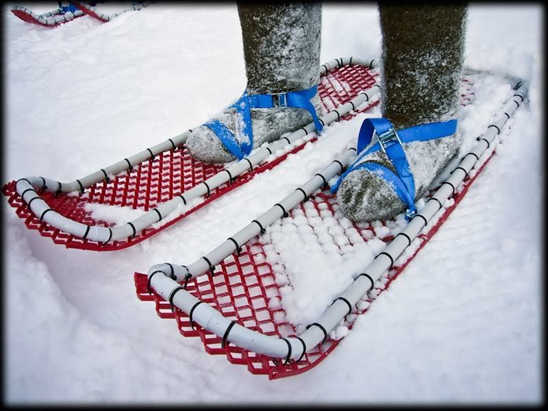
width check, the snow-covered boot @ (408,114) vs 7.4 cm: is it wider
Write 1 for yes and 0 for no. 1
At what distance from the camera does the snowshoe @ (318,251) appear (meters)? About 1.047 m from the camera.
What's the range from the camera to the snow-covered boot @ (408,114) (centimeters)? I'd estimate 105.8 cm.
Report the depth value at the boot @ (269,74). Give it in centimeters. 123.6 cm, roughly.
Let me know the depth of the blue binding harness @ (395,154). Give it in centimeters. The blue binding harness @ (395,154) sits about 106.4 cm away.
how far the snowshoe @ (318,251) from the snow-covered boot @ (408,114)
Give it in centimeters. That's roughly 27.7 cm.
